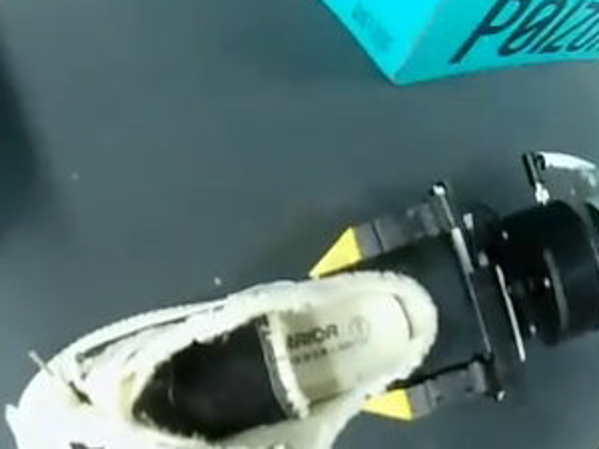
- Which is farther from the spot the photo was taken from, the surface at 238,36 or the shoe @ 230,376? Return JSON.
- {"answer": "surface at 238,36"}
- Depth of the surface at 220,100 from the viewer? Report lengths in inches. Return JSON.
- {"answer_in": 12.4}
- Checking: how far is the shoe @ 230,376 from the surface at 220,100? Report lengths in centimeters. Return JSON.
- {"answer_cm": 21.1}
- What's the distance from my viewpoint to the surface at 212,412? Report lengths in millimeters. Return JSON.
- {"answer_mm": 188}
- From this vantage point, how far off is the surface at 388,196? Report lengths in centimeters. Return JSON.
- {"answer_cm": 31.4}
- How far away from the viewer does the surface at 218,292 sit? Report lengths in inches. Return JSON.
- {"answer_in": 10.7}
